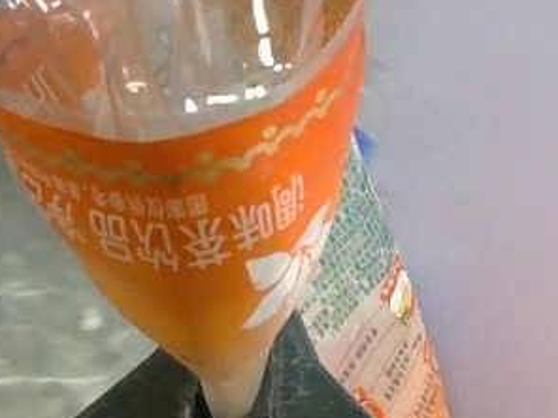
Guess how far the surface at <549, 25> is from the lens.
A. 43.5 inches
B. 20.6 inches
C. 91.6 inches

B

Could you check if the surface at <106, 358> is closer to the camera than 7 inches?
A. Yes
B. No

B

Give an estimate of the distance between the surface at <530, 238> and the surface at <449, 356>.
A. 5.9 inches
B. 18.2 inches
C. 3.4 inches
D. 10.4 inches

A

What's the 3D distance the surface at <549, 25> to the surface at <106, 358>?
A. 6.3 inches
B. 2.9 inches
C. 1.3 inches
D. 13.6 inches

D

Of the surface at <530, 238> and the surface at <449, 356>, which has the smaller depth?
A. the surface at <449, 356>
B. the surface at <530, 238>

B

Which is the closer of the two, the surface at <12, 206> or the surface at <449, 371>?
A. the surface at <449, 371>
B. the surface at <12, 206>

B

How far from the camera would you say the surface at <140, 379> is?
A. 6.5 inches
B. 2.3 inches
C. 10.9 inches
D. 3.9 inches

D

